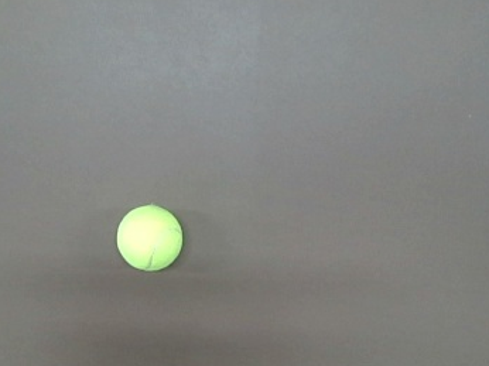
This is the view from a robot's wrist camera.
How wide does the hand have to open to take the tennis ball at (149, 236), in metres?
Around 0.064 m, I'd say.
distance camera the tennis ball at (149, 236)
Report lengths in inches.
I'd estimate 20.8 in.
